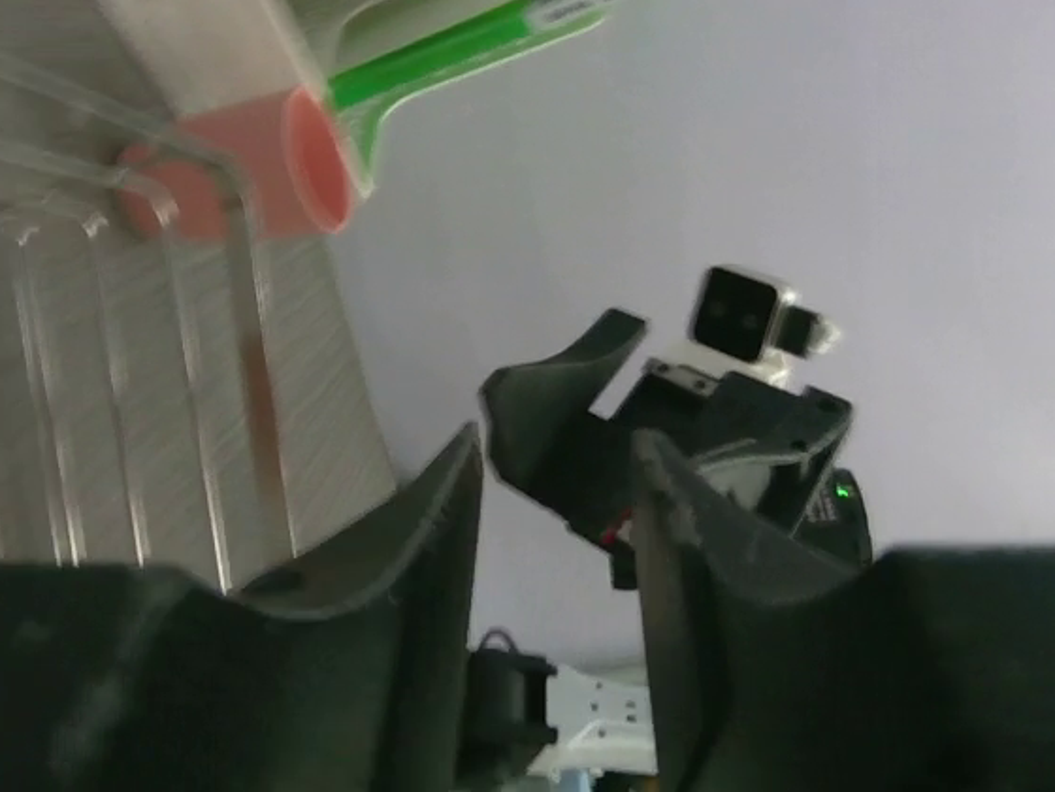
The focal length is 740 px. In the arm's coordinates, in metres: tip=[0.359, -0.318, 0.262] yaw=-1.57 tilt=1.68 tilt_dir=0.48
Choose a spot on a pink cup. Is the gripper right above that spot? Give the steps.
Pink cup: pixel (287, 151)
Spot straight below the gripper: left of the image
Gap right in the image ≈ -0.054 m (measured parallel to the ground, though from here the point appears right of the landing spot)
Gap up in the image ≈ 0.246 m
Image right, in the arm's axes = (cos(yaw), sin(yaw)) = (cos(-1.57), sin(-1.57)) = (0.001, -1.000)
Image up, in the arm's axes = (-sin(yaw), cos(yaw)) = (1.000, 0.001)
Move = gap right × image right + gap up × image up = -0.054 × (0.001, -1.000) + 0.246 × (1.000, 0.001) = (0.246, 0.054) m
Goal = tip + move = (0.359, -0.318) + (0.246, 0.054) = (0.605, -0.264) m
Length of the move = √(0.246² + 0.054²) = 0.252 m
Lined up (within 0.02 m)? 0.252 ≥ 0.02, so no
